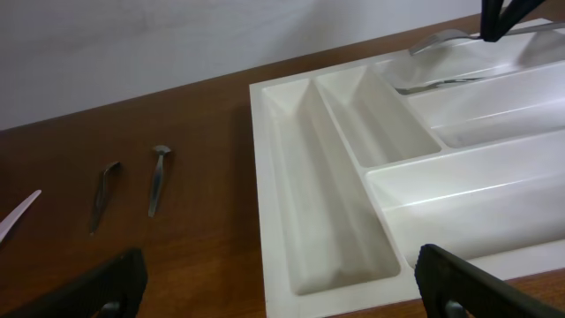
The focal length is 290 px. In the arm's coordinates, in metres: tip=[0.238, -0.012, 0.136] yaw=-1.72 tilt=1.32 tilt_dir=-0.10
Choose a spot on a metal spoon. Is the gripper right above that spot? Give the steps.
Metal spoon: at (161, 149)
Going straight down, the gripper lands: below the picture
Gap right in the picture ≈ -0.212 m
Gap up in the picture ≈ 0.282 m
Picture right, in the arm's axes = (cos(yaw), sin(yaw)) = (cos(-1.72), sin(-1.72)) = (-0.149, -0.989)
Picture up, in the arm's axes = (-sin(yaw), cos(yaw)) = (0.989, -0.149)
Move = gap right * picture right + gap up * picture up = -0.212 * (-0.149, -0.989) + 0.282 * (0.989, -0.149) = (0.310, 0.168) m
Target = tip + move = (0.238, -0.012) + (0.310, 0.168) = (0.548, 0.156) m
Length of the move = sqrt(0.310^2 + 0.168^2) = 0.353 m
Lined up (within 0.02 m)? 0.353 >= 0.02, so no
